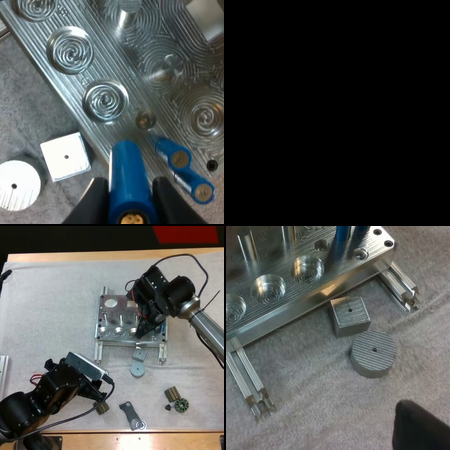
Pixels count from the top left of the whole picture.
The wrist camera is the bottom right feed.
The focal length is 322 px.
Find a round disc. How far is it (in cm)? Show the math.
Position in the image: (373, 354)
Edge pixels: (373, 330), (373, 378)
Size in pixels = 378 - 330 = 48 px
Real size: about 5.4 cm
Distance from the camera = focal length * real size / size in pixels = 322 * 5.4 / 48 = 36.2 cm
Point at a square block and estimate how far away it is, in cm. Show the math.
Position in the image: (349, 316)
Edge pixels: (345, 297), (354, 334)
Size in pixels = sqrt((354 - 345)^2 + (334 - 297)^2) = 38 px
Real size: about 4.7 cm
Distance from the camera = focal length * real size / size in pixels = 322 * 4.7 / 38 = 39.8 cm
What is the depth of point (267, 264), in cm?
39.1
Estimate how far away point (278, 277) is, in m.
0.382
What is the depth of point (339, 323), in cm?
38.1
